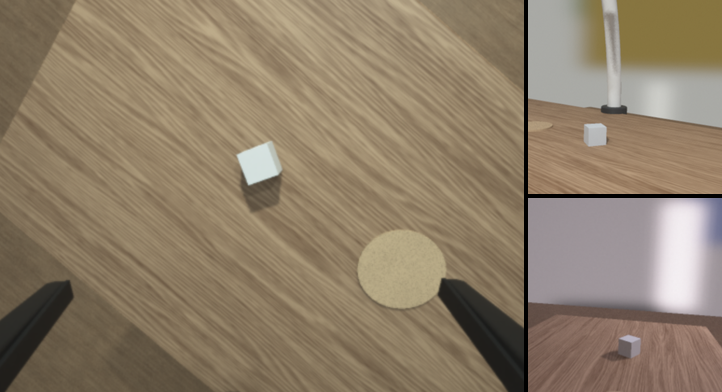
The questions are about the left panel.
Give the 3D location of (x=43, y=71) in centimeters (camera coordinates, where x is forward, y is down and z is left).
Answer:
(44.3, -15.2, 26.7)

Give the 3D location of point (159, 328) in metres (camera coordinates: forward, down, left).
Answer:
(0.498, 0.185, 0.143)

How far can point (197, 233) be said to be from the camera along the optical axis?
45.4 cm

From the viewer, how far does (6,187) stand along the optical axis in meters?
0.491

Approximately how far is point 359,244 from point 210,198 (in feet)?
0.607

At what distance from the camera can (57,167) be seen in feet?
1.539

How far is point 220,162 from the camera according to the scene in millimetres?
428

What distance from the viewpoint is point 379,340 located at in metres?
0.443

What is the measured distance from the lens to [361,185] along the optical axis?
0.405 m

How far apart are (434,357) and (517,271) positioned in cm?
13.9

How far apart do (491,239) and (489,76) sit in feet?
0.559

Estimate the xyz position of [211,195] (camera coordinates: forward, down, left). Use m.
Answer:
(0.440, -0.001, 0.061)

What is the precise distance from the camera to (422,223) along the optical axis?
40.2 centimetres

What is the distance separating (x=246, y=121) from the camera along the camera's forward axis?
412 mm

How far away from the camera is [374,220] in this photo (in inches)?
16.18
